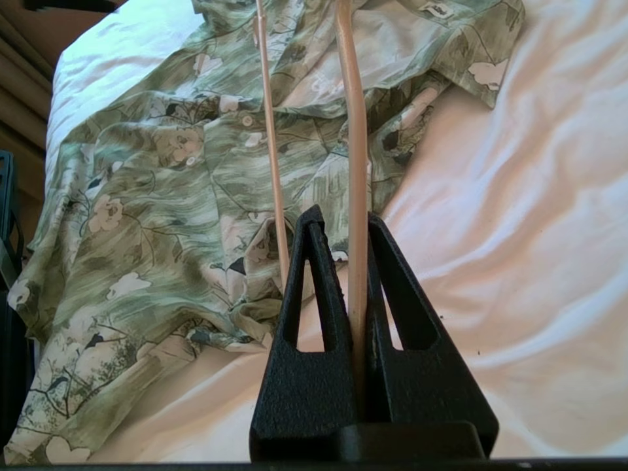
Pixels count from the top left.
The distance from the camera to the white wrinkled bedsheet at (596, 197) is 0.285 meters.
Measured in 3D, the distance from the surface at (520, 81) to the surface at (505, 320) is 0.213 meters.
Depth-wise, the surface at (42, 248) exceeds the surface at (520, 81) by 0.083 meters.
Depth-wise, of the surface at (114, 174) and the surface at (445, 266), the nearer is the surface at (445, 266).
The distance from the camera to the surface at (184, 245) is 0.388 meters.
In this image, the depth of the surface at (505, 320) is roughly 0.268 meters.
